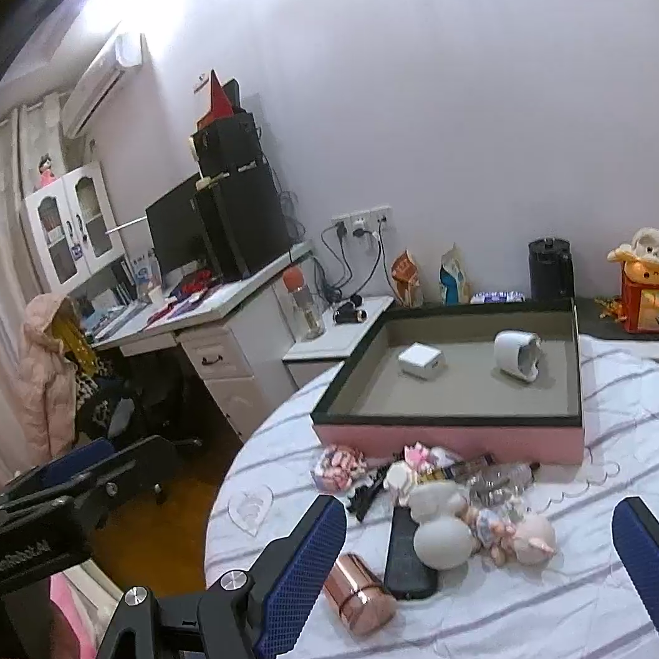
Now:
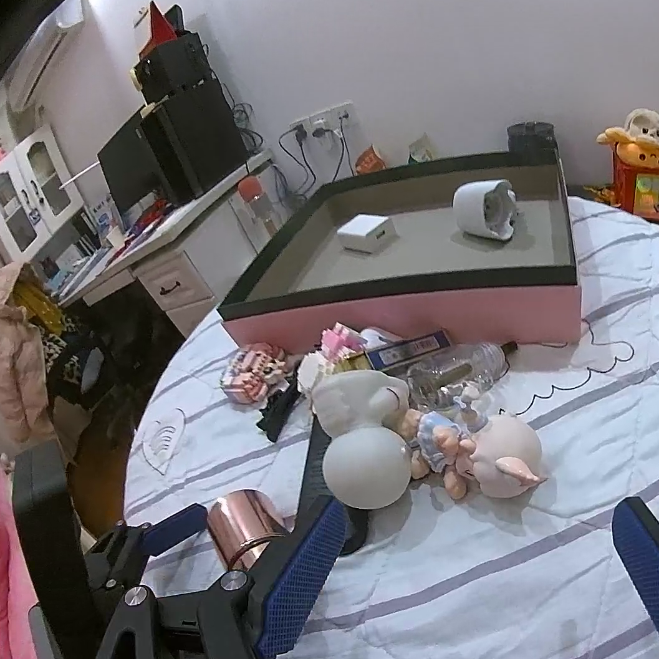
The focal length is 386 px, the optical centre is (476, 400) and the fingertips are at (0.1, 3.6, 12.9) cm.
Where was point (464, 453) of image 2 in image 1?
[507, 535]
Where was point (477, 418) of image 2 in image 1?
[517, 515]
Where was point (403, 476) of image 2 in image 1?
[467, 549]
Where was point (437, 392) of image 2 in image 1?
[486, 495]
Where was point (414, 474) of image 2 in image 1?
[473, 548]
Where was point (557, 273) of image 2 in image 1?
[568, 420]
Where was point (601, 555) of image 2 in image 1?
[591, 598]
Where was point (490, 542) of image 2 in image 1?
[521, 590]
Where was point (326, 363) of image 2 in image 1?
[411, 471]
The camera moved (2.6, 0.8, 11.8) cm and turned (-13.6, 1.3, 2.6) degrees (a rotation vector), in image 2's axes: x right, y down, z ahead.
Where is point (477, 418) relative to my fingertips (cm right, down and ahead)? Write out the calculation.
Same point in image 1: (517, 515)
Lens distortion: small
Without the rotation = (517, 515) rotated by (13.6, -1.3, -2.6) degrees = (510, 418)
Shift in x = 510 − 477 = 33 px
Pixels from centre = 510 − 476 = 34 px
Depth = (focal length × move right − pixels from centre × move ahead) / shift = (386 × 2.6 − 34 × 11.8) / 33 = (1003.6 − 401.2) / 33 = 602.4 / 33 = 18.3 cm
Right of the camera = (x − centre x) × depth / focal length = (477 − 476) × 18.3 / 386 = 0.0 cm
Down from the camera = (y − centre y) × depth / focal length = (418 − 400) × 18.3 / 386 = 0.9 cm
From the fingertips = (right, down, depth) − fingertips = (0.0, 0.9, 18.3) − (0.1, 3.6, 12.9) = (-0.1, -2.7, 5.4) cm
Between the fingers? no
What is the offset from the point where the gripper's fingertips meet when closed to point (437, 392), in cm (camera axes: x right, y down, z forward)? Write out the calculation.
Same point in image 1: (486, 495)
Lens distortion: small
Without the rotation = (486, 495) rotated by (13.6, -1.3, -2.6) degrees = (479, 401)
Shift in x = 479 − 437 = 42 px
Pixels from centre = 479 − 476 = 3 px
Depth = (focal length × move right − pixels from centre × move ahead) / shift = (386 × 2.6 − 3 × 11.8) / 42 = (1003.6 − 35.4) / 42 = 968.2 / 42 = 23.1 cm
Right of the camera = (x − centre x) × depth / focal length = (437 − 476) × 23.1 / 386 = -2.3 cm
Down from the camera = (y − centre y) × depth / focal length = (392 − 400) × 23.1 / 386 = -0.5 cm
From the fingertips = (right, down, depth) − fingertips = (-2.3, -0.5, 23.1) − (0.1, 3.6, 12.9) = (-2.4, -4.1, 10.2) cm
Between the fingers? no
